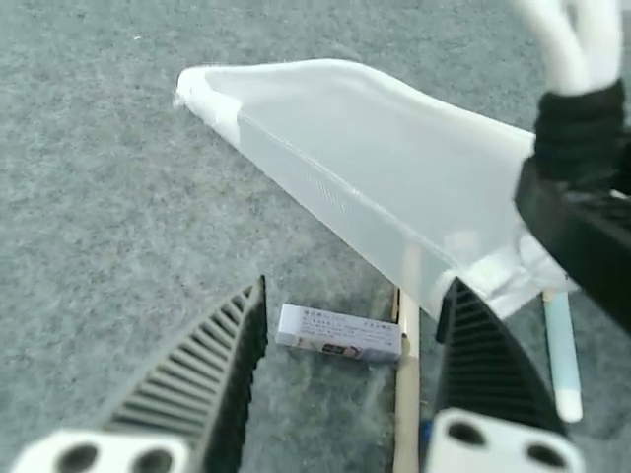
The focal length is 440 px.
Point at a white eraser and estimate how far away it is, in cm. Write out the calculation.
Pixel: (338, 333)
Edge pixels: (278, 324), (401, 345)
Span in the image = √((401 − 278)² + (345 − 324)²) = 125 px
True span ≈ 5.8 cm
Distance from the camera = focal length × true span ÷ span in the image = 440 × 5.8 ÷ 125 = 20.4 cm
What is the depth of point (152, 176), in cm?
24.6
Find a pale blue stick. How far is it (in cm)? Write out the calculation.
Pixel: (561, 345)
Edge pixels: (549, 358), (576, 355)
Span in the image = √((576 − 549)² + (358 − 355)²) = 27 px
True span ≈ 1.4 cm
Distance from the camera = focal length × true span ÷ span in the image = 440 × 1.4 ÷ 27 = 22.8 cm
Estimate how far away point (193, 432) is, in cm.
7.8
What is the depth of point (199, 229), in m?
0.233
